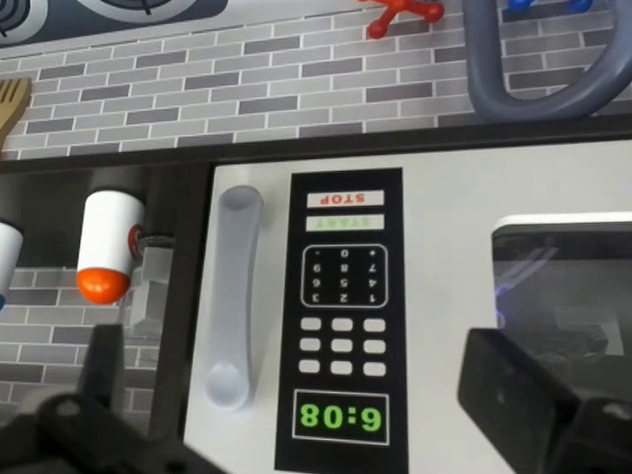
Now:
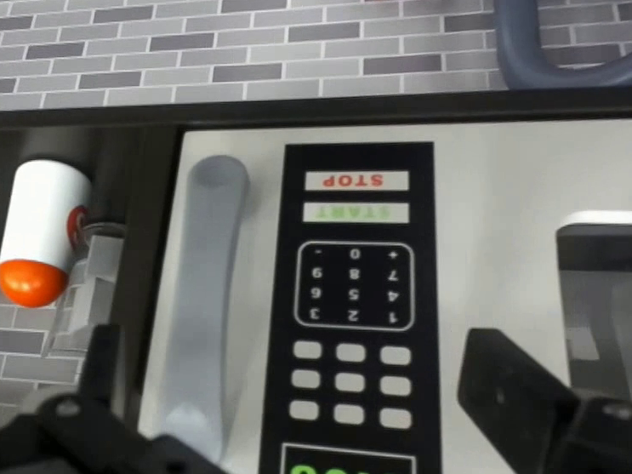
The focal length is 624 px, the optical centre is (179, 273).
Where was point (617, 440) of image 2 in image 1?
on the gripper
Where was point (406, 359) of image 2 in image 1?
[382, 327]
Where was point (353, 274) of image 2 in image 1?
[343, 268]
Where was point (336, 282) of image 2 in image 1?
[331, 274]
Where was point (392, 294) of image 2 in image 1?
[372, 282]
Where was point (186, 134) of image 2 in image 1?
[216, 169]
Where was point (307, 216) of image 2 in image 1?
[309, 227]
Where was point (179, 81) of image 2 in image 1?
[211, 114]
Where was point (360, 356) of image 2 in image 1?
[349, 326]
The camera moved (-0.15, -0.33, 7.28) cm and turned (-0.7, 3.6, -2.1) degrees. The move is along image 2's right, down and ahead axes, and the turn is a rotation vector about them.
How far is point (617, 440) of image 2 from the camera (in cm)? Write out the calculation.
In image 1: it moves with the camera, so can't triangulate
Depth by eye ≈ 10.7 cm
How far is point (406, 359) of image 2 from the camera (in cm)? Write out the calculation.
In image 1: (382, 327)
Lens distortion: small
Without the rotation = (382, 327) rotated by (0.7, -3.6, 2.1) degrees = (337, 325)
Shift in x = 337 − 406 = -69 px
Pixels from centre = 337 − 179 = 158 px
Depth = (focal length × move right − pixels from centre × move ahead) / shift = (624 × (-0.15) − 158 × 7.28) / (-69) = (-93.6 − 1150.24) / (-69) = -1243.84 / (-69) = 18.0 cm
